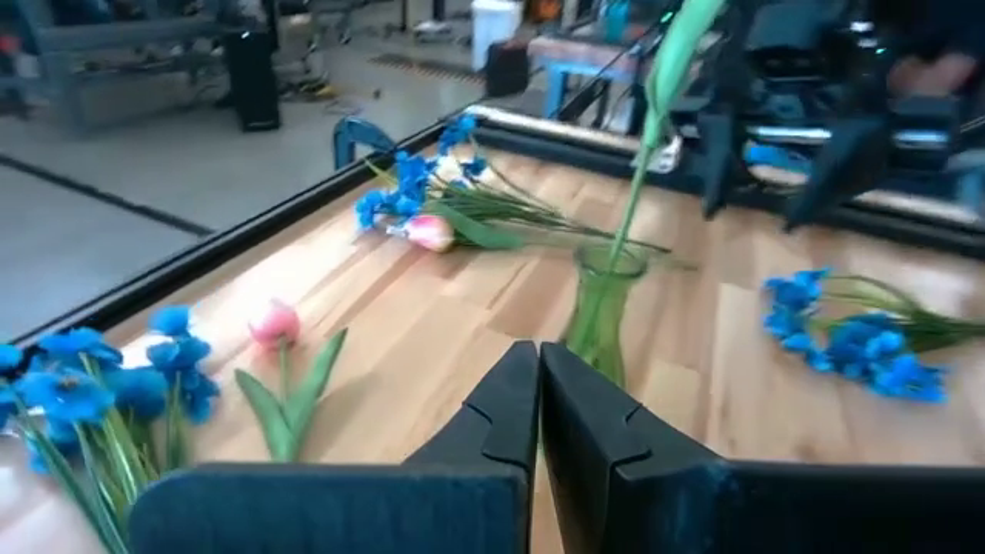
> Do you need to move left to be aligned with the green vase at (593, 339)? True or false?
False
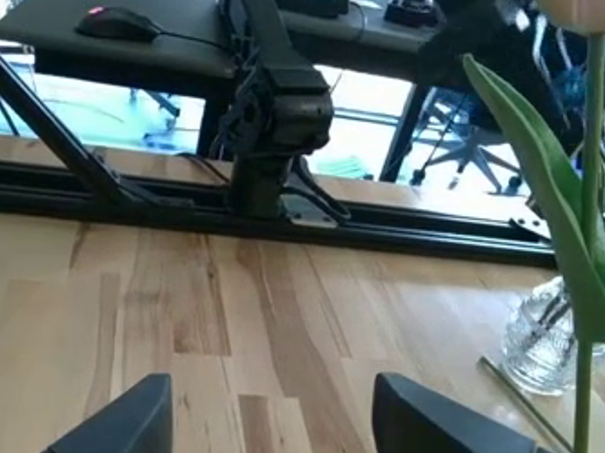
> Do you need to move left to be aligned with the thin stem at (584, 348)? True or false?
False
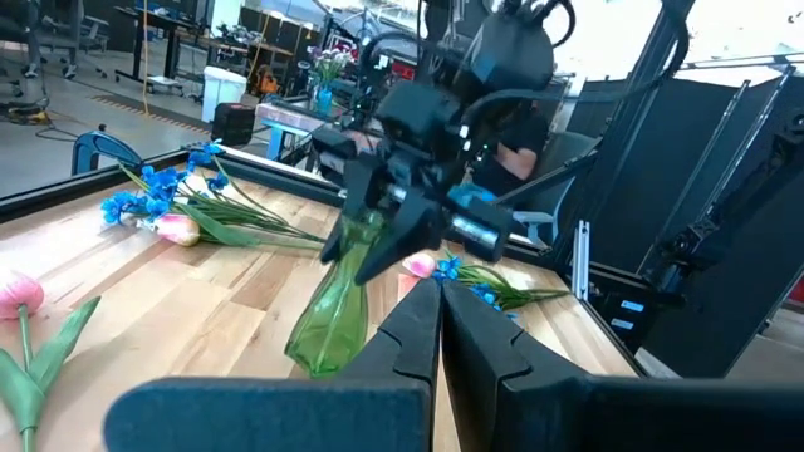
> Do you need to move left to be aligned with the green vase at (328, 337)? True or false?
True
